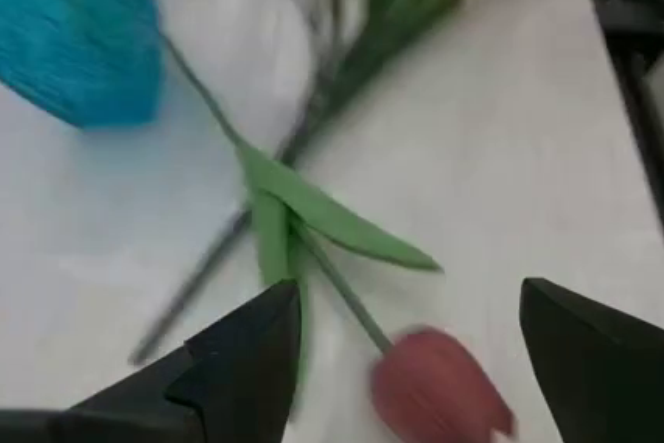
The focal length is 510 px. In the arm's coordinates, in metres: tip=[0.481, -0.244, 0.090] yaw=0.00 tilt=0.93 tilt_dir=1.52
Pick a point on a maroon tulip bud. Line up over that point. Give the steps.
Maroon tulip bud: at (439, 400)
Spot straight below the gripper: (385, 374)
Offset right in the picture ≈ 0.015 m
Offset up in the picture ≈ -0.009 m
Picture right, in the arm's axes = (cos(yaw), sin(yaw)) = (cos(0.00), sin(0.00)) = (1.000, 0.000)
Picture up, in the arm's axes = (-sin(yaw), cos(yaw)) = (0.000, 1.000)
Move = offset right × picture right + offset up × picture up = 0.015 × (1.000, 0.000) + (-0.009) × (0.000, 1.000) = (0.015, -0.009) m
New position = tip + move = (0.481, -0.244) + (0.015, -0.009) = (0.496, -0.253) m
Distance to move = √(0.015² + (-0.009)²) = 0.017 m
Already lined up (within 0.02 m)? 0.017 < 0.02, so yes
